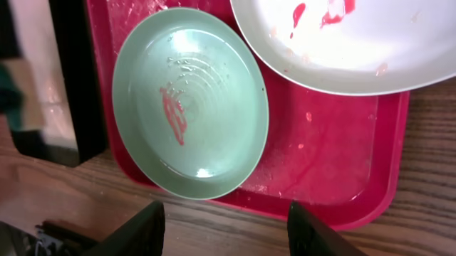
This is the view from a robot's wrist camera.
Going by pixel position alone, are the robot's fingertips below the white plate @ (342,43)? yes
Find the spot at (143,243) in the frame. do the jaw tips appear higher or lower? higher
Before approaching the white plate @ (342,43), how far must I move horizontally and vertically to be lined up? 8.2 centimetres right and 5.8 centimetres up
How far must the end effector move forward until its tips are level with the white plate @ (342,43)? 10.1 centimetres
